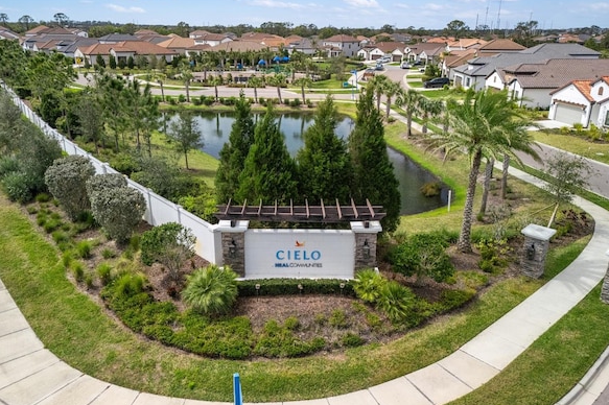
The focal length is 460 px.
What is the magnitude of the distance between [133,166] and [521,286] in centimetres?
1796

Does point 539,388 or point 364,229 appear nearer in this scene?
point 539,388

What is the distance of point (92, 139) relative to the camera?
1218 inches

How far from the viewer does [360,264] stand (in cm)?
1312

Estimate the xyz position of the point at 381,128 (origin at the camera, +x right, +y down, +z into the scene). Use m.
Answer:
(2.52, -2.40, 15.06)

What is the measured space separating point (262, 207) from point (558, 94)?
120 feet

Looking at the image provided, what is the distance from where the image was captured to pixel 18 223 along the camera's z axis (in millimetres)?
17973

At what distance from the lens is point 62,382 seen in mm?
9749

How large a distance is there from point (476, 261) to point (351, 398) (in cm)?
794

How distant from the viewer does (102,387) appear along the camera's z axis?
9.57 meters

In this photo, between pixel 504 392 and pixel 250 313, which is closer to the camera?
pixel 504 392

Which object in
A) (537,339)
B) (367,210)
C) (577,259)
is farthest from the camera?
(577,259)

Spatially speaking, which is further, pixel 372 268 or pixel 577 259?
pixel 577 259

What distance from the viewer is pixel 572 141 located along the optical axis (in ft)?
109

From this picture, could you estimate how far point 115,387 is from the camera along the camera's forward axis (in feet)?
31.4

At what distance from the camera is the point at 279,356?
10.4m

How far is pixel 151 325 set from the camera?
1122 cm

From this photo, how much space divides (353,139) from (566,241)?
916 centimetres

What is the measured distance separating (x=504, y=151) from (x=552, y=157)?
1717 cm

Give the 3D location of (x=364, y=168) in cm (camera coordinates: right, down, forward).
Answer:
(192, -110, 1493)

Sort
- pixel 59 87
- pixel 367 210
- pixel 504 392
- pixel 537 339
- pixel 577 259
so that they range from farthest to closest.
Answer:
1. pixel 59 87
2. pixel 577 259
3. pixel 367 210
4. pixel 537 339
5. pixel 504 392

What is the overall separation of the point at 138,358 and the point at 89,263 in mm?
5494

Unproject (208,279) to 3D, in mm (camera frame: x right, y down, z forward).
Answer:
(-2475, 1975, 11884)
